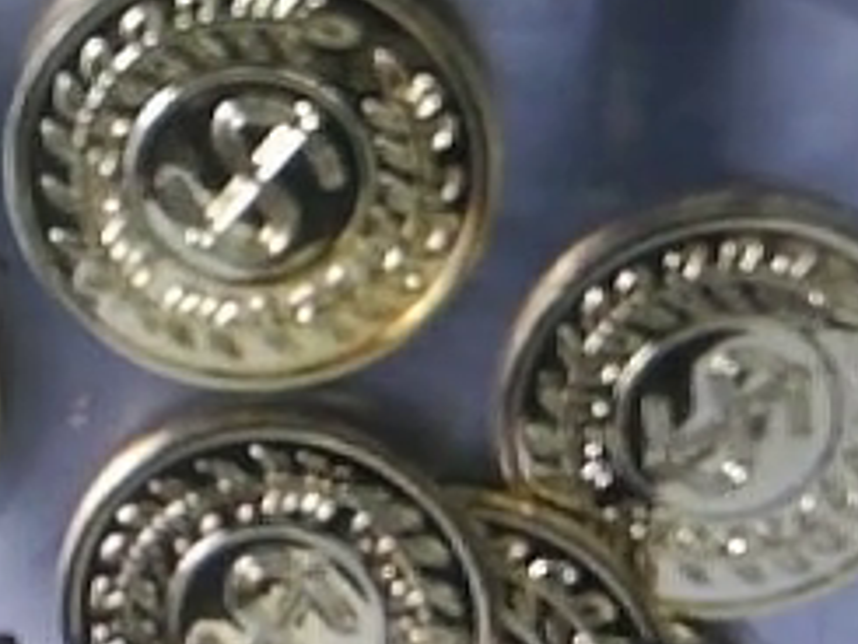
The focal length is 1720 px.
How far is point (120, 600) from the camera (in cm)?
13.5
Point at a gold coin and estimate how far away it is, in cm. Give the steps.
Location: (246, 124)
Edge pixels: (8, 155), (492, 155)
Span in the image = 492 - 8 = 484 px
Physical span ≈ 3.4 cm
Depth = focal length × physical span / span in the image = 1720 × 3.4 / 484 = 12.1 cm
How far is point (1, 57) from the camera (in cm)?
12.0
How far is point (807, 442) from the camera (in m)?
0.13
